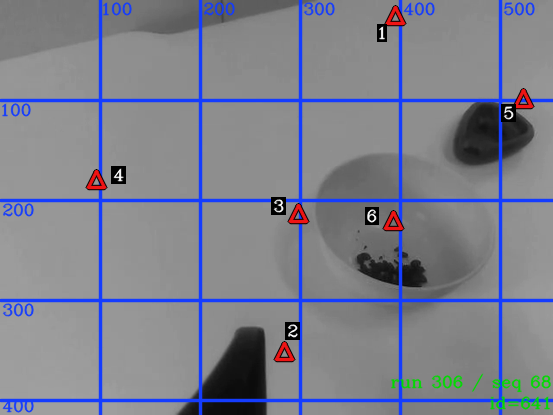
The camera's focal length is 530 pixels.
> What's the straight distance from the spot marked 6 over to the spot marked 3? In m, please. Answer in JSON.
{"result_m": 0.092}
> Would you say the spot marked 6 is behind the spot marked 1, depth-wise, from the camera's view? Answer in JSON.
{"result": false}
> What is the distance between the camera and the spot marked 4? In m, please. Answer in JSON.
{"result_m": 0.546}
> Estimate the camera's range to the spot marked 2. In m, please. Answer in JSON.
{"result_m": 0.427}
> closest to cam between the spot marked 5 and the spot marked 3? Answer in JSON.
{"result": "spot marked 3"}
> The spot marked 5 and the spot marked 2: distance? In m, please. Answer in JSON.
{"result_m": 0.452}
